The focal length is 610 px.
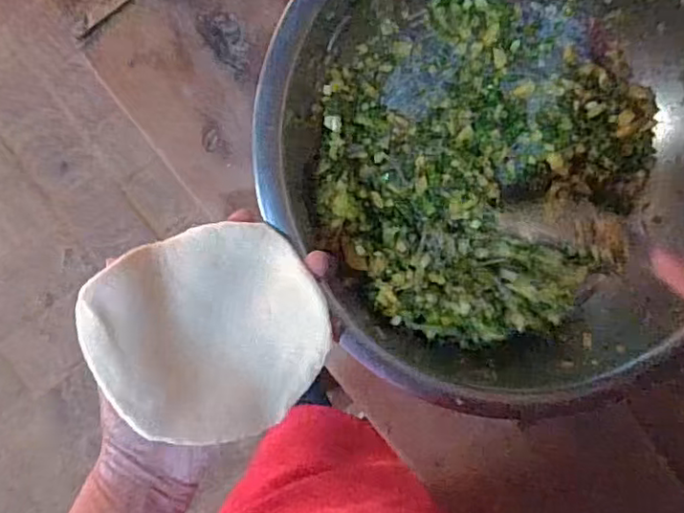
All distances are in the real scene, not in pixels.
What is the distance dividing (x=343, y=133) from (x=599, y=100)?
0.202 meters

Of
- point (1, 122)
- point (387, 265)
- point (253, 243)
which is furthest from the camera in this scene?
point (1, 122)

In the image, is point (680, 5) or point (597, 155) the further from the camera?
point (597, 155)

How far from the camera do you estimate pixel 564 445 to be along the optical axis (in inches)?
19.96

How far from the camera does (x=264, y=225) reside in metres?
0.370

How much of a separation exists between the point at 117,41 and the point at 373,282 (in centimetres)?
27.0

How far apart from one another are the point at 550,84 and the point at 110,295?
351mm

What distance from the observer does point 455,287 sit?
430 mm

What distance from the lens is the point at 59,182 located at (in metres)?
1.132

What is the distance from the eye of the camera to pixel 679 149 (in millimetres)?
445

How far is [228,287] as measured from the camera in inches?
14.34

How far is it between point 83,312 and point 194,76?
216mm

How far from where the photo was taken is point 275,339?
0.363m

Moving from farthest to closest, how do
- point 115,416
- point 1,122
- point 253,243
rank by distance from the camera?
1. point 1,122
2. point 253,243
3. point 115,416

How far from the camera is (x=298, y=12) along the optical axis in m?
0.358

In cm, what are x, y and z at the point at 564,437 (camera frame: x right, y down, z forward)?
(18.5, 14.9, 50.6)

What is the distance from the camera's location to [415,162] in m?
0.457

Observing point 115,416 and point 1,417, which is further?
point 1,417

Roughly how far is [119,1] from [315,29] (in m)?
0.177

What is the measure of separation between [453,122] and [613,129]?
0.126 metres

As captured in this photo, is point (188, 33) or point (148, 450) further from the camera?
point (188, 33)

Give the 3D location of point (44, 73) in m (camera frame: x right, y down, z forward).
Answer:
(-0.537, -0.334, 1.097)

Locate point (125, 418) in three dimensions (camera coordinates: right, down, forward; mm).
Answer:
(-111, 83, 324)
